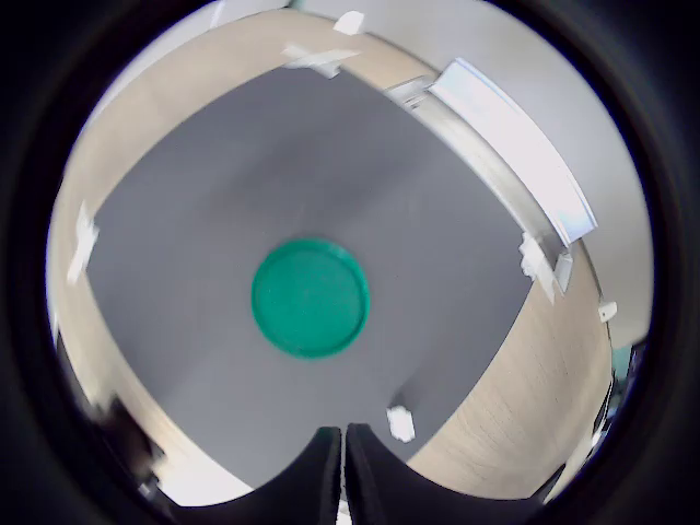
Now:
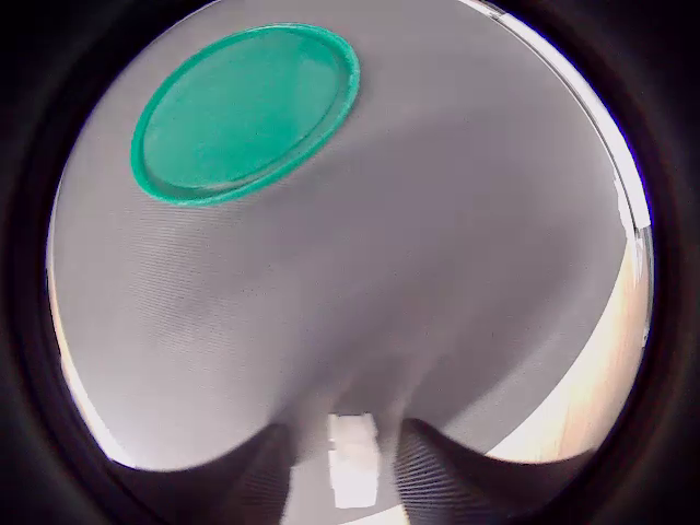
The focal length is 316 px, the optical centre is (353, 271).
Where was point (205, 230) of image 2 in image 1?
[327, 365]
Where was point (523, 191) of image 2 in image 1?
[439, 311]
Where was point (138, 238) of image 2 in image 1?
[290, 374]
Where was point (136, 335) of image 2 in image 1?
[299, 413]
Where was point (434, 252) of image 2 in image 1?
[407, 350]
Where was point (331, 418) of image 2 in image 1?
[387, 413]
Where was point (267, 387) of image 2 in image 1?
[363, 410]
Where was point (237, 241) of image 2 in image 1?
[342, 366]
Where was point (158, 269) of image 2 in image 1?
[308, 384]
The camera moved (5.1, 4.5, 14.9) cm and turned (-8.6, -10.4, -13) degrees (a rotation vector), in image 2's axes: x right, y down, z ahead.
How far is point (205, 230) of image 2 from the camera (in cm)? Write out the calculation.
In image 1: (327, 365)
Lens distortion: too large to triangulate
Depth ~ 7.5 cm
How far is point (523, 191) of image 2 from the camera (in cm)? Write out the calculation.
In image 1: (439, 311)
Lens distortion: too large to triangulate
Depth ~ 8.6 cm
